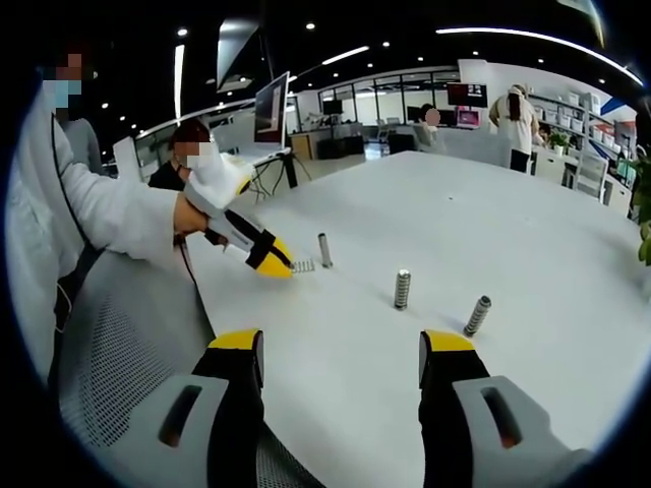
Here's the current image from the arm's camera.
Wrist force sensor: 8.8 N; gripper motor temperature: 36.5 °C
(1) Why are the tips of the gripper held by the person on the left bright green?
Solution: They aren't green; the tips of that gripper are yellow.
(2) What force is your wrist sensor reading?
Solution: 8.8 N
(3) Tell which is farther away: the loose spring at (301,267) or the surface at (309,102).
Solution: The surface at (309,102)
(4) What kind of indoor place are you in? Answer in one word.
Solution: Office
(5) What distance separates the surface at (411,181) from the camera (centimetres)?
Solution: 65.8 centimeters
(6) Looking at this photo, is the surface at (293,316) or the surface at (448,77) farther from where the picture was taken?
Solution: The surface at (448,77)
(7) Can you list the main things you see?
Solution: I see metal springs and pins on a white table, a person holding a gripper, monitors, shelves, and other people in the background.
